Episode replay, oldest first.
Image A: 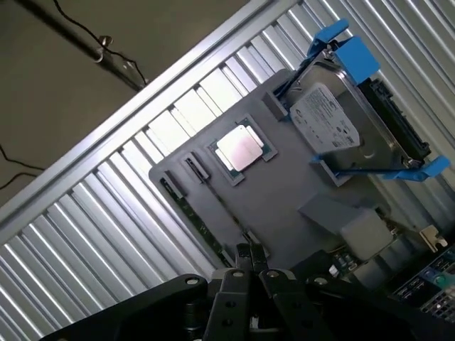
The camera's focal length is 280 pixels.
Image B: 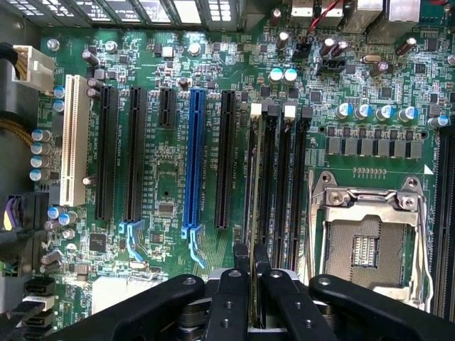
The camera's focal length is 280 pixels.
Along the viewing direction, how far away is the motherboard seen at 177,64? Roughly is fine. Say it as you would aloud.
One hundred ninety millimetres
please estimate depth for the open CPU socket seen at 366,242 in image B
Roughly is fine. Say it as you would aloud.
One hundred eighty-two millimetres
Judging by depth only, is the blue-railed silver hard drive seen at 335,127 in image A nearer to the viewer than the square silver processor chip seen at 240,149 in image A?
Yes
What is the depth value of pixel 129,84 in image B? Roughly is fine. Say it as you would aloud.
One hundred ninety-two millimetres
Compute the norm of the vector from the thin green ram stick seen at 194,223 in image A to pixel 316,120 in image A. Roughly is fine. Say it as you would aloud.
One hundred sixty-four millimetres
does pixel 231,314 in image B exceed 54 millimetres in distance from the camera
Yes
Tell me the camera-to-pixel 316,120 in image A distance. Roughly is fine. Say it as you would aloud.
Two hundred sixty millimetres
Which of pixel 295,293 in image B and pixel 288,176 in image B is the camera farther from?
Pixel 288,176 in image B
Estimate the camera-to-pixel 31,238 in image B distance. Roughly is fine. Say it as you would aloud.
One hundred eighty millimetres
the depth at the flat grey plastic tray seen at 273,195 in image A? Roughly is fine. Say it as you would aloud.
Three hundred twenty-nine millimetres
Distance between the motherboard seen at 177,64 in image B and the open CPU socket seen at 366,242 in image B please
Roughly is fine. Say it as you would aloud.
One hundred seventy-three millimetres
